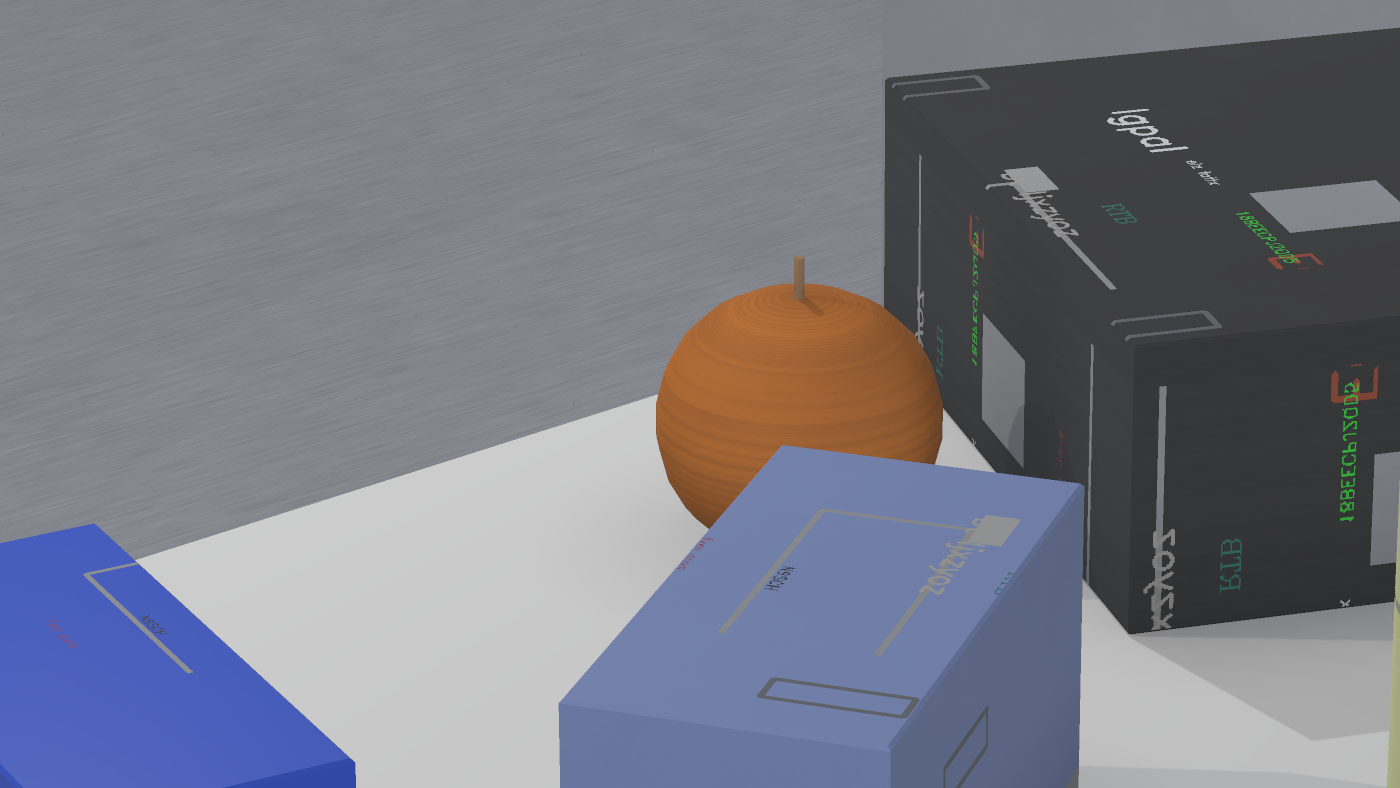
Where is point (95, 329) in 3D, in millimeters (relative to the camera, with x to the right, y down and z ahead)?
(-394, -42, 3733)

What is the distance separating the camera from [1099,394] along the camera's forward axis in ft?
4.361

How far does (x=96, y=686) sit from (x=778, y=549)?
0.150 m

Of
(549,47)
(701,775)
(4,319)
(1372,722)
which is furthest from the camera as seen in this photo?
(549,47)

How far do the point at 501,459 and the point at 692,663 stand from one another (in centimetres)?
29.6

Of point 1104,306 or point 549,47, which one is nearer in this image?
point 1104,306

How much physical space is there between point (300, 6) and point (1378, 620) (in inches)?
120.61

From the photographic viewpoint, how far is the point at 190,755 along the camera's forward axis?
1103 millimetres

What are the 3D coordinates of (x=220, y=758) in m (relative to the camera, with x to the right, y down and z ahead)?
(-0.092, 0.070, 1.102)

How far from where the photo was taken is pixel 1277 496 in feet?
4.347

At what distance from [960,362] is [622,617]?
140 mm

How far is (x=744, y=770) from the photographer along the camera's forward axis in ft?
3.658

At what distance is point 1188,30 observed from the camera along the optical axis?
2.305 meters

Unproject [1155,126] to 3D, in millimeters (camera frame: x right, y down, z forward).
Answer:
(114, -67, 1437)

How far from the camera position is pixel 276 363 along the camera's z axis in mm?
3676

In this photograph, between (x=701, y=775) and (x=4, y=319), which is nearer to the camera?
(x=701, y=775)

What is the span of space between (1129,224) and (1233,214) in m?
0.026

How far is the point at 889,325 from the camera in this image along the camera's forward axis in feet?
4.444

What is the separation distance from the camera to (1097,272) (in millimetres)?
1343

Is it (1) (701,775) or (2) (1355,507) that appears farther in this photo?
(2) (1355,507)

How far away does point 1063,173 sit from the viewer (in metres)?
1.406

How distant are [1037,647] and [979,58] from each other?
48.34 inches

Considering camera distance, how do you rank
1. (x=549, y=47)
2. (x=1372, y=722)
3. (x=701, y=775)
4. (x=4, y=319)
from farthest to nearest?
(x=549, y=47) > (x=4, y=319) > (x=1372, y=722) > (x=701, y=775)
